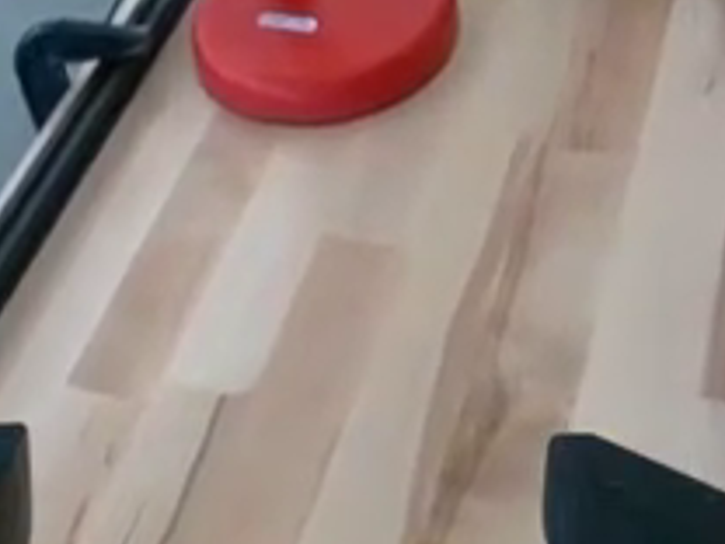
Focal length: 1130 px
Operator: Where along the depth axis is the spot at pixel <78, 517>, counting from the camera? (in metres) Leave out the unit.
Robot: 0.461
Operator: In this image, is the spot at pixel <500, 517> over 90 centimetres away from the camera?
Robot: no
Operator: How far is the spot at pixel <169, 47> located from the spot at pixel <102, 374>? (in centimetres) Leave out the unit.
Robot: 23.1
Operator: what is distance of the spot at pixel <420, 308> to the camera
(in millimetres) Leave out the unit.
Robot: 514
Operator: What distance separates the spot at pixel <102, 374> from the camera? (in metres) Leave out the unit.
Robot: 0.507
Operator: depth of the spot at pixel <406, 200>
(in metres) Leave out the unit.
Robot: 0.557
